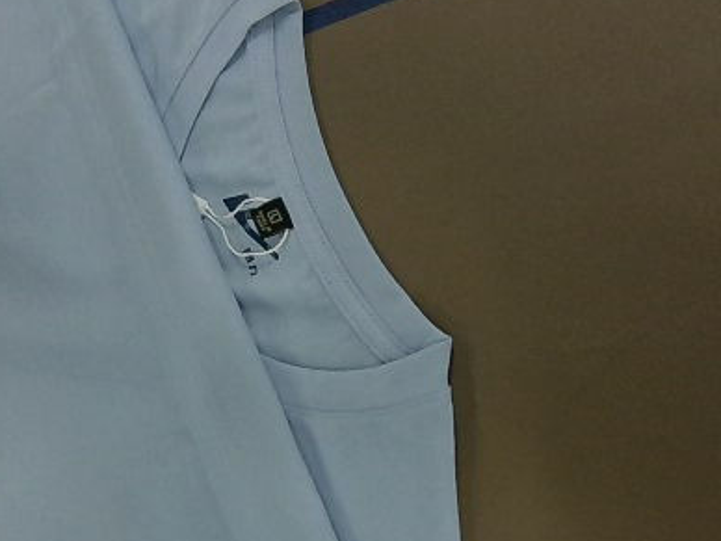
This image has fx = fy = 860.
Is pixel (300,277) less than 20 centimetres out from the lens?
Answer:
No.
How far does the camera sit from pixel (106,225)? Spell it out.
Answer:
Thirty-nine centimetres.
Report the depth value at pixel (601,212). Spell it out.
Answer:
Thirty-one centimetres.
